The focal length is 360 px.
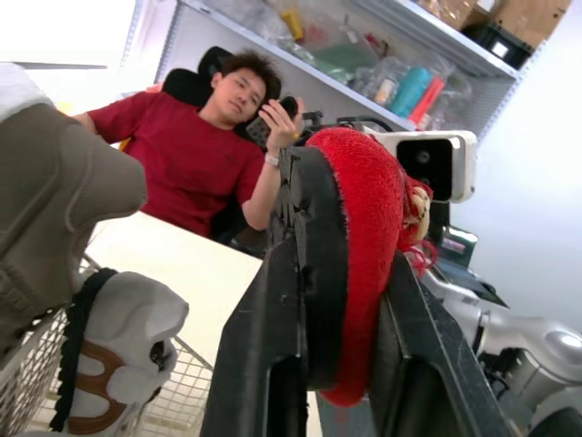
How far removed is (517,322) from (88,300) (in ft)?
1.228

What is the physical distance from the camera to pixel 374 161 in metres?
0.075

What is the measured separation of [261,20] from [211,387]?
1.476 metres

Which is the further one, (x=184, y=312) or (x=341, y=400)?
(x=184, y=312)

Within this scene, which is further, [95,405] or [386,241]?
[95,405]

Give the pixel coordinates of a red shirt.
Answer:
(196, 154)

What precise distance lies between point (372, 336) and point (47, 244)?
17.6 cm

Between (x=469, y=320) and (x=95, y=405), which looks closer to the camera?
(x=95, y=405)

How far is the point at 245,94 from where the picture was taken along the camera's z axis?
1140 mm

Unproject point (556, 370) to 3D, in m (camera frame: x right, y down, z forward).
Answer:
(0.231, 0.138, 0.316)

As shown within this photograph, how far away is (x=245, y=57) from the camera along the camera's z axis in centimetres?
116.1

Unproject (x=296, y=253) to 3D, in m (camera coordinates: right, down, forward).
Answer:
(0.000, 0.008, 0.074)

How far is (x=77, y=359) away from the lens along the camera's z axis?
0.209 meters

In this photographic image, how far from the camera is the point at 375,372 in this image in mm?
64

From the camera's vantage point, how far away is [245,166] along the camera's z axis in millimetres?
1126

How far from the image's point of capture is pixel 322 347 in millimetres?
69

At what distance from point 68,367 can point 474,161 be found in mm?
273

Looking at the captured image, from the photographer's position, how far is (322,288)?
0.222 feet
